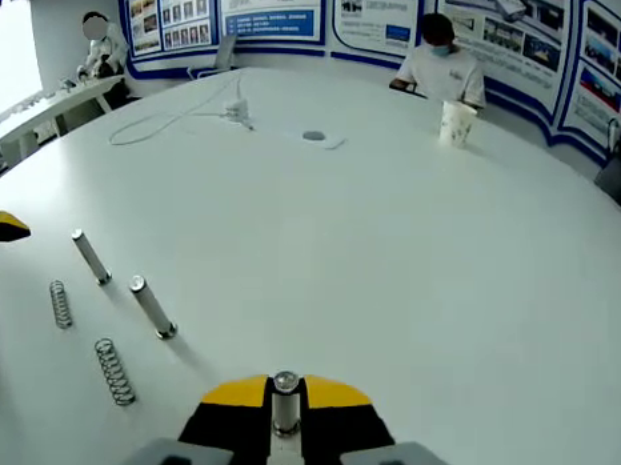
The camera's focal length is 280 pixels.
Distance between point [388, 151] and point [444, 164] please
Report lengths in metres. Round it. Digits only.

0.10

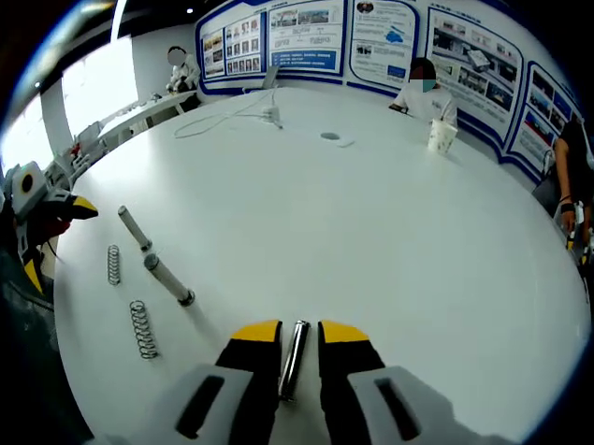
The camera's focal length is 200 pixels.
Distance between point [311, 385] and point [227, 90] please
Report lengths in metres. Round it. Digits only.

4.09

